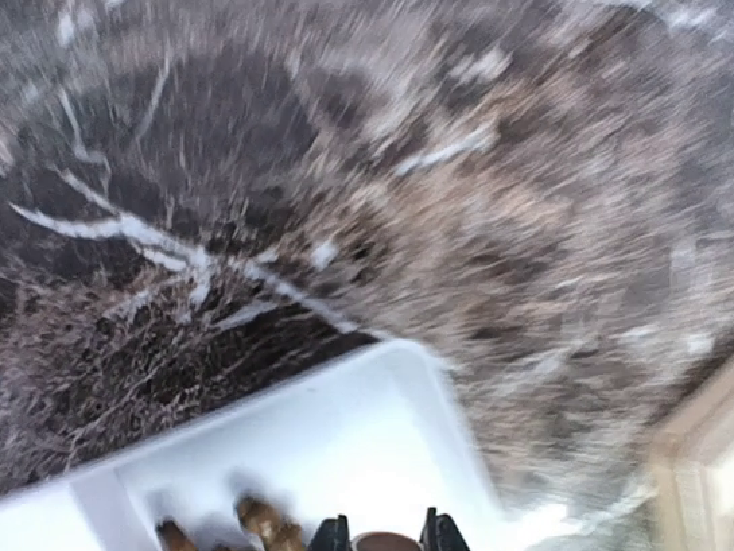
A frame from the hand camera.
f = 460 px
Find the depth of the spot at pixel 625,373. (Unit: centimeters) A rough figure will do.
17 cm
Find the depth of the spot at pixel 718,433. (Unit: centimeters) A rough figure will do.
15 cm
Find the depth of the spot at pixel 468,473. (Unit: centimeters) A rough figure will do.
15 cm
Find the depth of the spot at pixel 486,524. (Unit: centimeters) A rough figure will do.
15 cm
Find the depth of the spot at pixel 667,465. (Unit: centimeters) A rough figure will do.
16 cm
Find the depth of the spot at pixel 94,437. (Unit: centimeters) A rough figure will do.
13 cm
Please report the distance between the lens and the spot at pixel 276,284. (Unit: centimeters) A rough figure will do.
15 cm
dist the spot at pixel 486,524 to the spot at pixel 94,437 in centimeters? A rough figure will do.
14 cm
